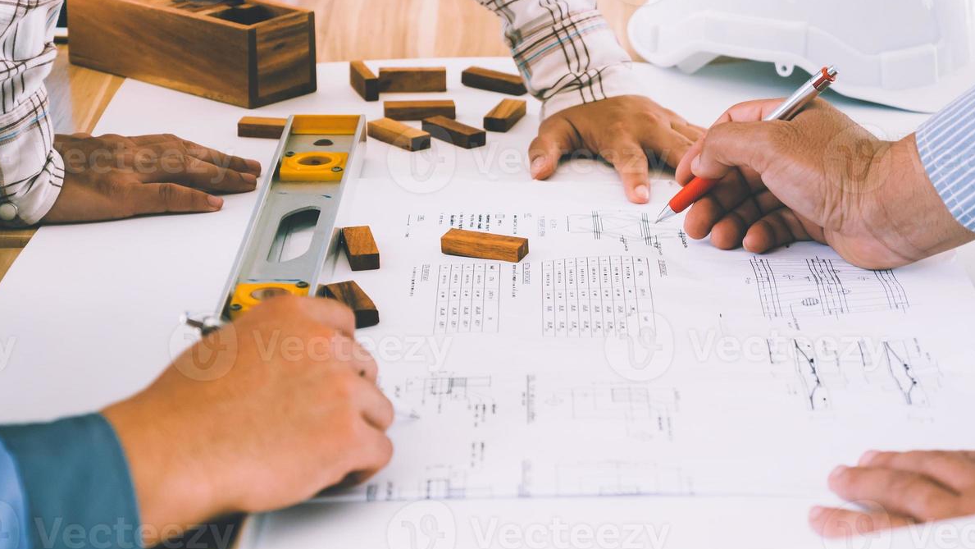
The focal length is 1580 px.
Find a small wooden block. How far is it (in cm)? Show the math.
Position in the image: (485, 245)
Opposite edges: (441, 240), (528, 249)
Span in the image = sqrt((528 - 441)^2 + (249 - 240)^2) = 87 px
True span: about 5.4 cm
Distance = focal length * true span / span in the image = 1580 * 5.4 / 87 = 98.1 cm
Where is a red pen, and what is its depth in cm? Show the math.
Position in the image: (777, 114)
Opposite edges: (654, 222), (835, 68)
Span in the image = sqrt((835 - 654)^2 + (222 - 68)^2) = 238 px
True span: about 15.6 cm
Distance = focal length * true span / span in the image = 1580 * 15.6 / 238 = 103.6 cm
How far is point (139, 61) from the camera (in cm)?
127.3
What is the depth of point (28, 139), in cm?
104.4
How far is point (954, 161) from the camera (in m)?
0.97
